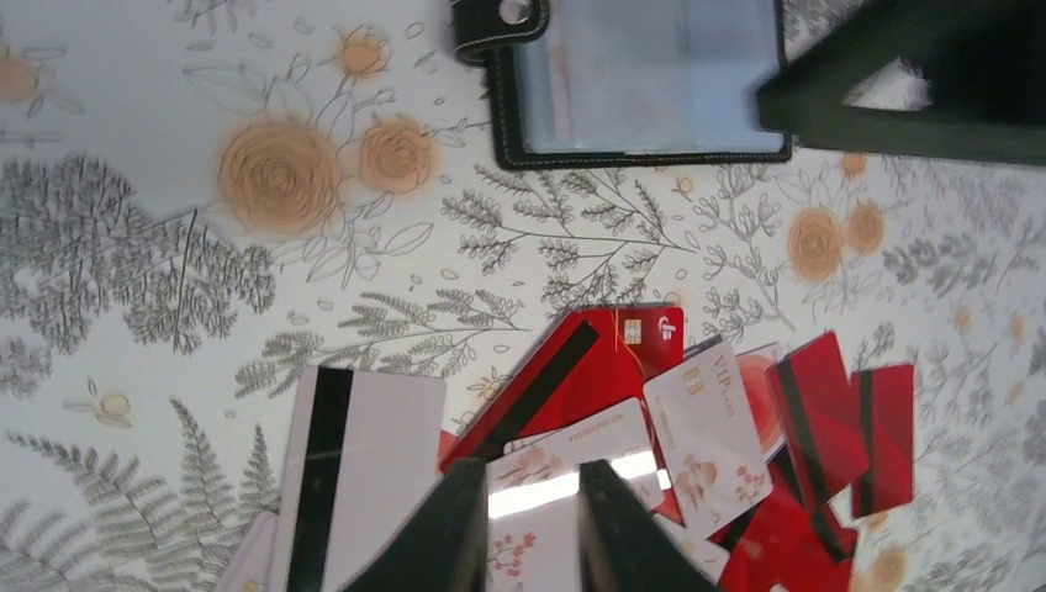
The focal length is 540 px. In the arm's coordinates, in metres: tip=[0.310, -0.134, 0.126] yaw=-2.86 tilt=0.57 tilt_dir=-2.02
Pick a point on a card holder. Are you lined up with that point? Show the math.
Card holder: pixel (625, 79)
Going straight down, the gripper lands at: (414, 379)
Offset right in the picture ~ 0.086 m
Offset up in the picture ~ 0.120 m
Picture right, in the arm's axes = (cos(yaw), sin(yaw)) = (cos(-2.86), sin(-2.86)) = (-0.961, -0.278)
Picture up, in the arm's axes = (-sin(yaw), cos(yaw)) = (0.278, -0.961)
Move = offset right * picture right + offset up * picture up = 0.086 * (-0.961, -0.278) + 0.120 * (0.278, -0.961) = (-0.049, -0.139) m
New position = tip + move = (0.310, -0.134) + (-0.049, -0.139) = (0.261, -0.273) m
Distance to move = sqrt((-0.049)**2 + (-0.139)**2) = 0.147 m
Lined up (within 0.02 m)? 0.147 >= 0.02, so no
